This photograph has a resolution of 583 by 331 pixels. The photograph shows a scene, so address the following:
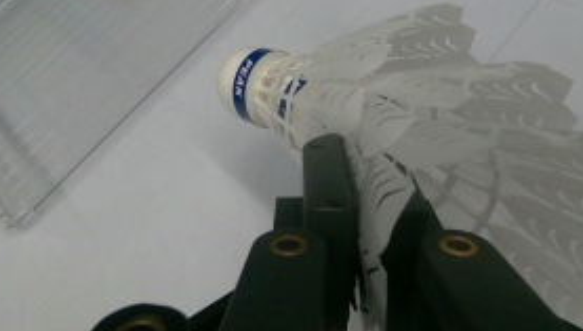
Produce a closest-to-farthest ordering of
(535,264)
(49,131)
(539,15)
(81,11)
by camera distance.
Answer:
1. (535,264)
2. (539,15)
3. (49,131)
4. (81,11)

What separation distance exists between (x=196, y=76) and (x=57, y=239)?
0.092 metres

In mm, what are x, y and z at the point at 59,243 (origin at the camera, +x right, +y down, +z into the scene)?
(-97, 33, 195)

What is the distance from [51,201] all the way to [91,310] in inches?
2.33

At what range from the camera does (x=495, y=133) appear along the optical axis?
0.144 meters

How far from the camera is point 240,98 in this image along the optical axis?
0.166 m

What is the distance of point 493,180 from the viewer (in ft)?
0.460

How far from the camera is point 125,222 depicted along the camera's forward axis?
0.189m

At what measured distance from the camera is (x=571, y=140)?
14.0 centimetres

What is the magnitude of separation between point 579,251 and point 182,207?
137mm

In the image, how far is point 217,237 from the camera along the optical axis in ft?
0.566

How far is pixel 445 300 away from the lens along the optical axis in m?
0.063

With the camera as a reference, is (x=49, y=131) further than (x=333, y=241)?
Yes

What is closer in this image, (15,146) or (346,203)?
(346,203)

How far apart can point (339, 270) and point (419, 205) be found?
0.063ft

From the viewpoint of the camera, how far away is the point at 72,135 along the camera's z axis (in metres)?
0.221

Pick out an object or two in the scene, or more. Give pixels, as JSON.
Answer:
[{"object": "shuttlecock", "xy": [411, 121]}]

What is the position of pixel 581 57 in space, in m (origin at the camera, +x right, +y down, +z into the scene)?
(0.105, -0.039, 0.160)
